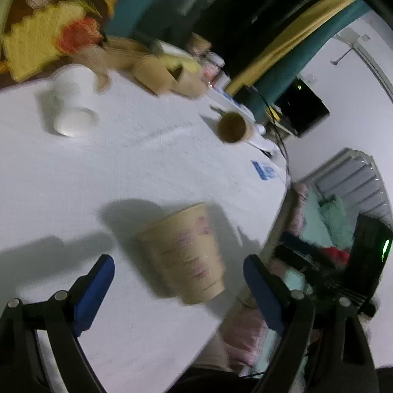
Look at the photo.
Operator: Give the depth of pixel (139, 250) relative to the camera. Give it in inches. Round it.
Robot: roughly 7 in
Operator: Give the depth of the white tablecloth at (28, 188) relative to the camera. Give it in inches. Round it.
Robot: roughly 5 in
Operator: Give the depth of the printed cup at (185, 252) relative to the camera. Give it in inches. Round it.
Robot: roughly 5 in
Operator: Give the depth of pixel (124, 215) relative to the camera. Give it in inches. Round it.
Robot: roughly 8 in
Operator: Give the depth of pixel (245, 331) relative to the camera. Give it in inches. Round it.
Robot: roughly 21 in
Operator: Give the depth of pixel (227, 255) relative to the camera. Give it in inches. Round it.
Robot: roughly 10 in
